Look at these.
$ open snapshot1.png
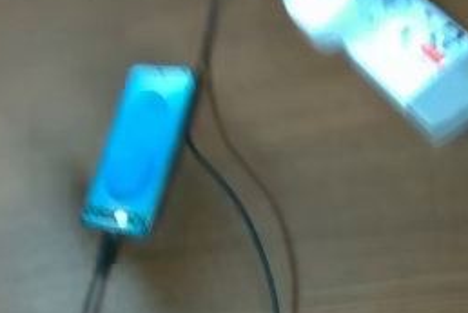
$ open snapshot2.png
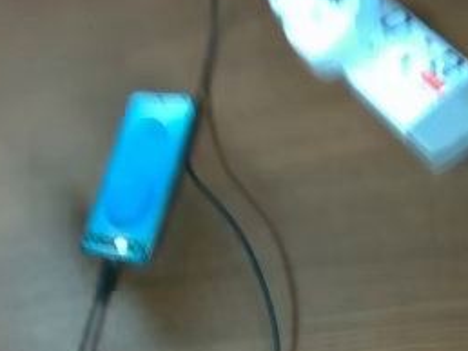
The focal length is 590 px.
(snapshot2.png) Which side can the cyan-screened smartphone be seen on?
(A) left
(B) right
(A) left
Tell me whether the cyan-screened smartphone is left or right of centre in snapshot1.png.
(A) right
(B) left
(B) left
